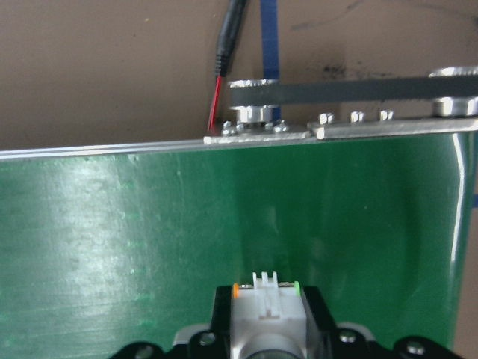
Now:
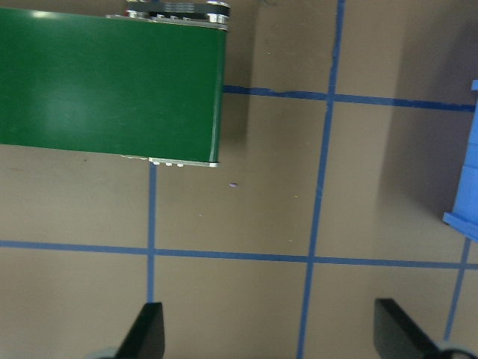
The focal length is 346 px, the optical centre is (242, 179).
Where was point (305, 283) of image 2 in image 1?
out of view
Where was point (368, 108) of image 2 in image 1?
out of view
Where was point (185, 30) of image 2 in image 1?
[391, 138]
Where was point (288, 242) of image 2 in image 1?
out of view
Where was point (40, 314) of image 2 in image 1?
out of view
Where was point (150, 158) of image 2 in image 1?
out of view
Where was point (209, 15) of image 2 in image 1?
[447, 94]
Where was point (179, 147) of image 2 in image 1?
out of view
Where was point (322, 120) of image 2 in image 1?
out of view
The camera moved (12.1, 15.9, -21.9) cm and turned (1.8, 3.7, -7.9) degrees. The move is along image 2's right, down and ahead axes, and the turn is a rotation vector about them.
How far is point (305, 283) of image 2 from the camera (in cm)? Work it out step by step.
Same point in image 1: out of view, so can't triangulate
Depth by eye ~ 53.0 cm
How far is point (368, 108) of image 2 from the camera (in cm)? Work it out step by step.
Same point in image 1: out of view, so can't triangulate
Depth by eye ~ 47.7 cm
